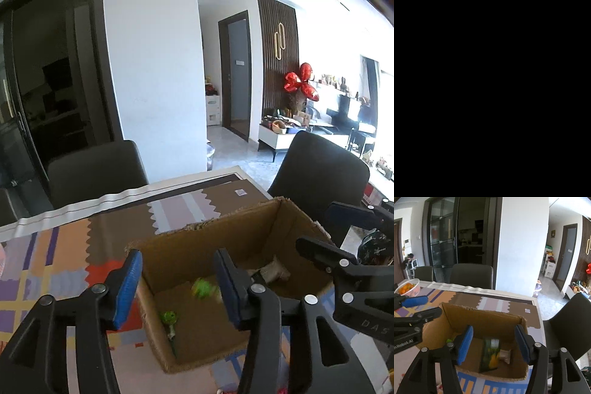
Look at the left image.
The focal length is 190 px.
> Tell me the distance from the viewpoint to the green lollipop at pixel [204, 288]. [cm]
27.7
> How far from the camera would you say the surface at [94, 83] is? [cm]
95.8
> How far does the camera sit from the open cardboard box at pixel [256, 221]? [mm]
264
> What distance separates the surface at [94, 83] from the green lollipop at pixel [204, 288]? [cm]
135.1
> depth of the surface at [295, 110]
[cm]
216.7
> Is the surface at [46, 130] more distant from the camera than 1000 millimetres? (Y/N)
Y
